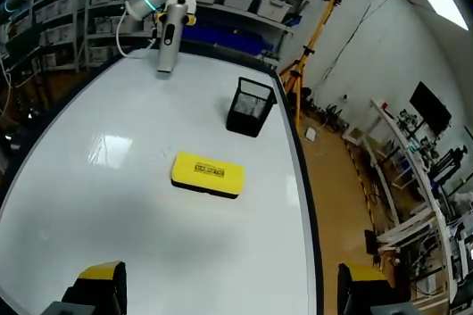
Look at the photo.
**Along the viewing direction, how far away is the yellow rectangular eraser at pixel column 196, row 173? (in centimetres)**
~27.8 cm

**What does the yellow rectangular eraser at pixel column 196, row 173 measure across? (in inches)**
~2.0 in

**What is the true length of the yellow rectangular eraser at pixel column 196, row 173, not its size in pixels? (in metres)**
~0.109 m

